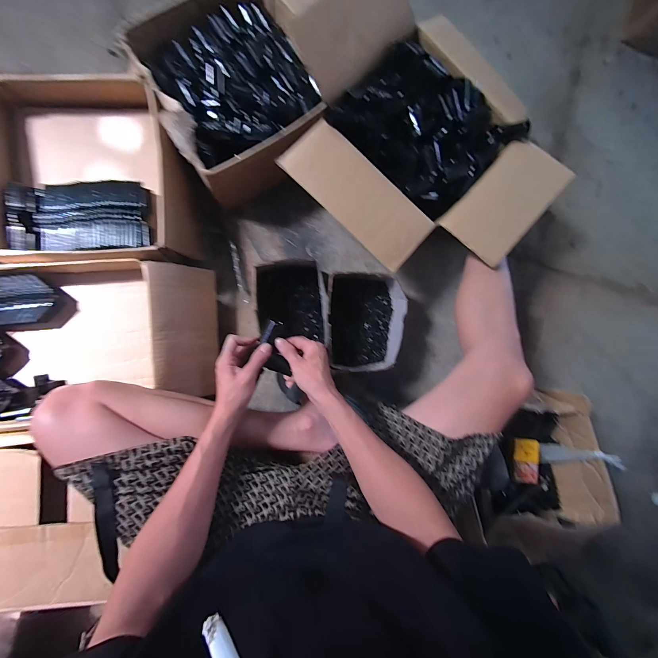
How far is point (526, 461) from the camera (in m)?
0.651
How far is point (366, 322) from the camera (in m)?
0.626
